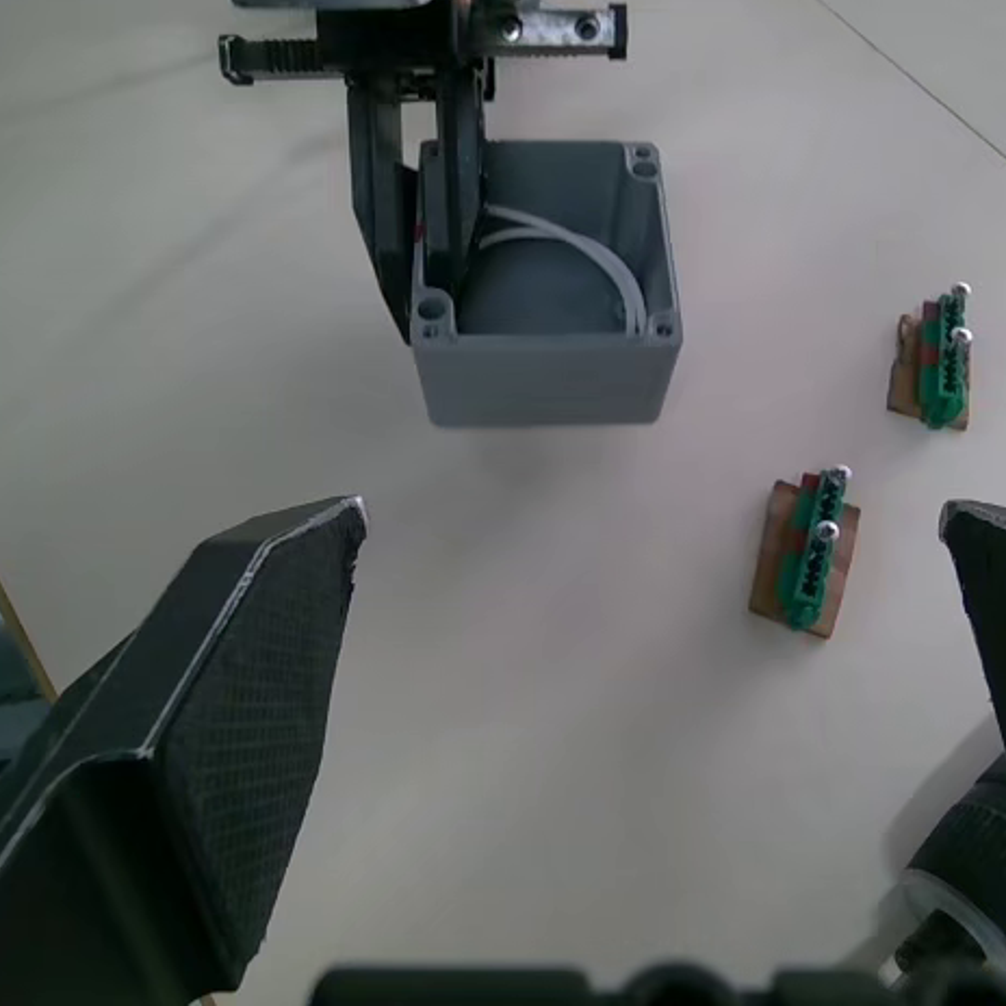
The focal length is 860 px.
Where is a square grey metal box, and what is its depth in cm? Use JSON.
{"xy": [536, 350], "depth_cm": 18.9}
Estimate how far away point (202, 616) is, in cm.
7.0
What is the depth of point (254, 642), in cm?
7.2
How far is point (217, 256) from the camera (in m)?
0.295
